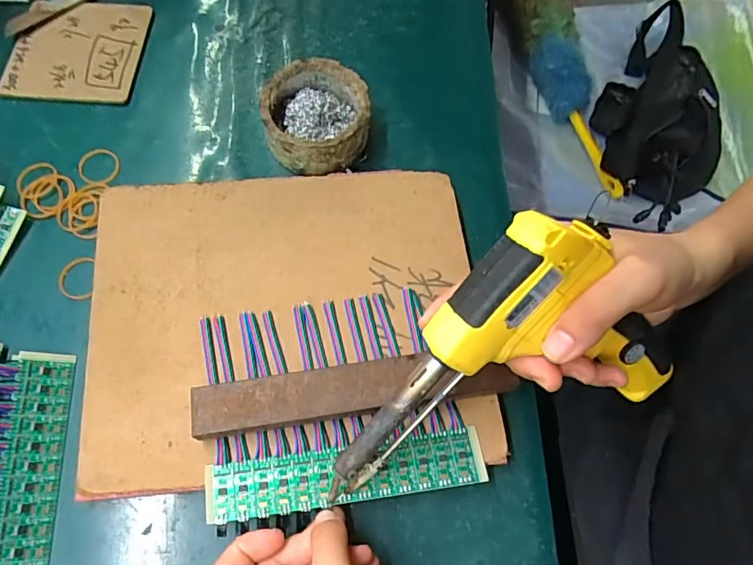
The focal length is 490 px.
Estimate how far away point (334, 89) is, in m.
0.365
